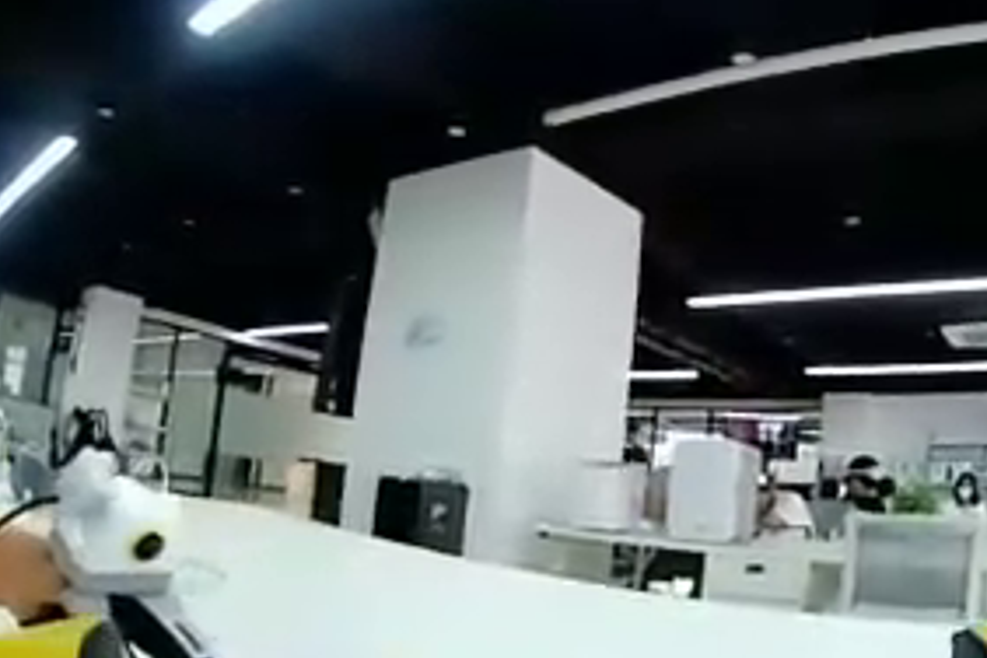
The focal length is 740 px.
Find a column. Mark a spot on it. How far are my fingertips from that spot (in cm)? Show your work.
Where the fingertips would meet: pixel (596, 622), depth ≈ 12.8 cm
Column: pixel (498, 337), depth ≈ 347.3 cm
Forward = object depth − fingertip depth = 347.3 − 12.8 = 334.5 cm
Right of the fingertips ≈ -18.3 cm
Down from the fingertips ≈ 2.6 cm
Total distance = √(forward² + right² + down²) = √(334.5² + (-18.3)² + 2.6²) = 335.0 cm
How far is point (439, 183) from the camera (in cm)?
402.4
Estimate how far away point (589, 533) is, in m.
2.924
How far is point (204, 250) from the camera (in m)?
5.435
